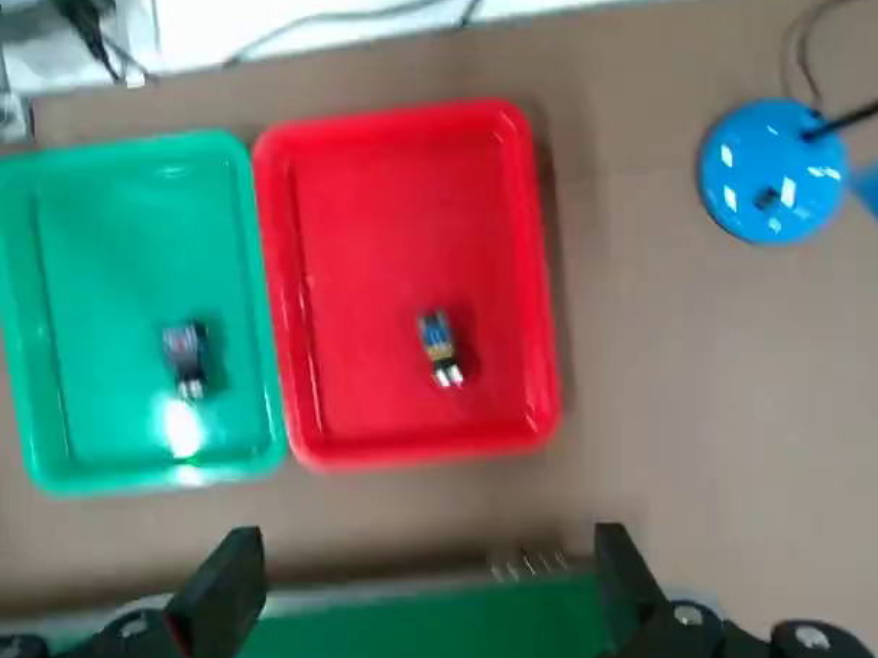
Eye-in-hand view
Up or down, and how much, to bring the fingers in line with the conveyor seen at (436, 625) in the wrist camera picture in inches? Return JSON. Positive means down.
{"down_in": 9.9}

How much do the fingers need to go left or right to get in line with the trays seen at (528, 269) in inches? Return JSON. Use signs: + is right.
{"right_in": 2.7}

The conveyor seen at (436, 625): still ahead of the fingertips after they advance 10 inches in the direction they face? Return JSON.
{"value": true}

wrist view, how much up or down to line the jaws with the trays seen at (528, 269) in inches? Return JSON. Use signs: + is down.
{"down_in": -2.7}

With 10 inches more along my pointing direction, would I still be short of the trays seen at (528, 269)? Return JSON.
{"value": true}

